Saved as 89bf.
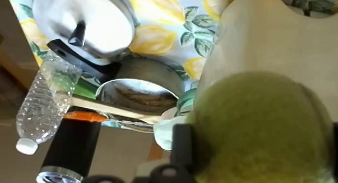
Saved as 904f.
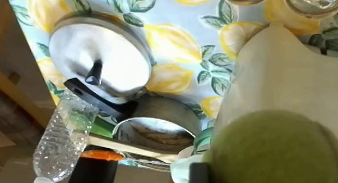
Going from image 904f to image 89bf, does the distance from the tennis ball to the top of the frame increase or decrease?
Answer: decrease
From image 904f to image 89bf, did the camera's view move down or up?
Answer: down
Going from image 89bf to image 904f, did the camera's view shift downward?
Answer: no
